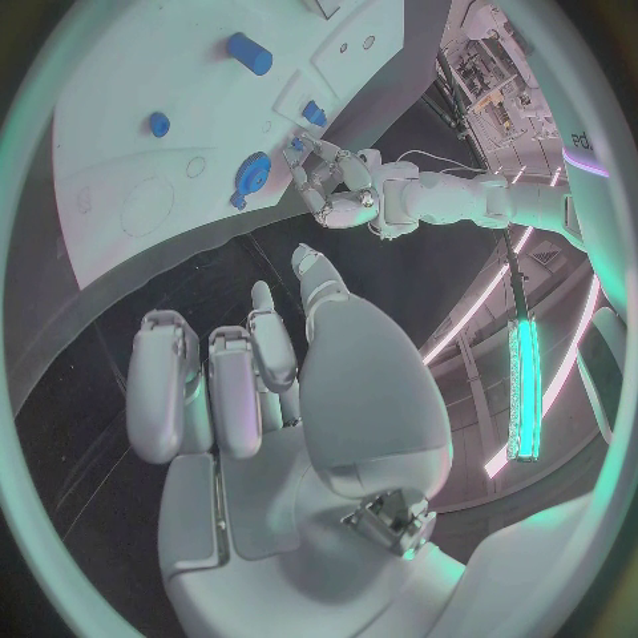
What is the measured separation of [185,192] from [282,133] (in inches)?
6.06

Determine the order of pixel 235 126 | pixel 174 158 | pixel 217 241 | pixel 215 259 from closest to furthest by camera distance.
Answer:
pixel 174 158
pixel 235 126
pixel 217 241
pixel 215 259

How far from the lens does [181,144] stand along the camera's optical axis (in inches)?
4.24

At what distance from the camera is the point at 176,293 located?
625 mm

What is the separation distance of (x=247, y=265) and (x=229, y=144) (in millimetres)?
830

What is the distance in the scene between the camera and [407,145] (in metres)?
0.518

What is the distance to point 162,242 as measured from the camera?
0.181 meters

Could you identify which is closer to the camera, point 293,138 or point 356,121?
point 293,138

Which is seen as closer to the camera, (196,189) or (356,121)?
(196,189)

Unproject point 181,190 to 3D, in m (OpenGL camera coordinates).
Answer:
(-0.149, 0.116, -0.151)

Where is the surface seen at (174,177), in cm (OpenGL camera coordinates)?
(-14.2, 11.7, -13.0)

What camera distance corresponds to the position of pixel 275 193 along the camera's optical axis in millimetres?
356

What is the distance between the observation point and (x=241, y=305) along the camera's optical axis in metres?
0.825

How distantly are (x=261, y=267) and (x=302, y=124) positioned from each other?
2.746ft

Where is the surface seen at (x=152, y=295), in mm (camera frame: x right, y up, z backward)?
(-646, 73, -549)

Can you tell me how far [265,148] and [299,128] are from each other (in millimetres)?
67

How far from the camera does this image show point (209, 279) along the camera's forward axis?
752mm

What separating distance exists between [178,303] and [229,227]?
50.5cm

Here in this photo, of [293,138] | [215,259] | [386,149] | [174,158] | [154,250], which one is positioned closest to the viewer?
[174,158]

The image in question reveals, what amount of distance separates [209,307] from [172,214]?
61.8 centimetres

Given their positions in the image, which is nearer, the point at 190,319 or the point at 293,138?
the point at 293,138

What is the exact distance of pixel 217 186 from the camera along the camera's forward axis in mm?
199

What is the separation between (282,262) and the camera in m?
1.015
